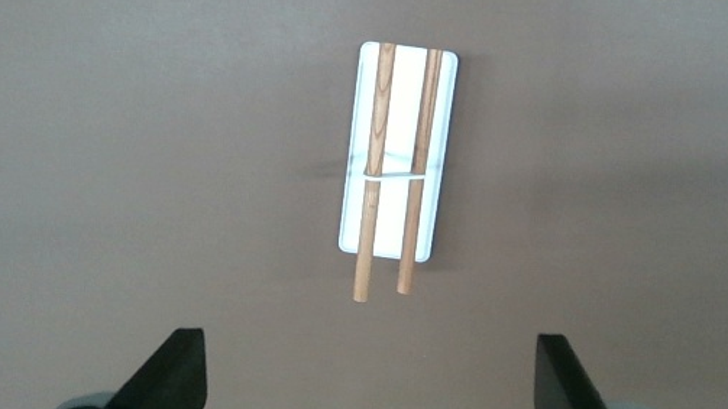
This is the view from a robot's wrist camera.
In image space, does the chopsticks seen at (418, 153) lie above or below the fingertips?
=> In the picture, the chopsticks seen at (418, 153) is above the fingertips.
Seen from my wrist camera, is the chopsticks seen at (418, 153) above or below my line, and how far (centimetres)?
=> Relative to where the jaws point in the wrist view, the chopsticks seen at (418, 153) is 2.6 cm up.
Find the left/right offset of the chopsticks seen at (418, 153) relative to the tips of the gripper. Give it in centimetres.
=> With respect to the gripper tips, the lateral displacement of the chopsticks seen at (418, 153) is 2.2 cm to the right.
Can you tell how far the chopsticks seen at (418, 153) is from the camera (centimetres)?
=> Measured from the camera, the chopsticks seen at (418, 153) is 57.5 cm away.
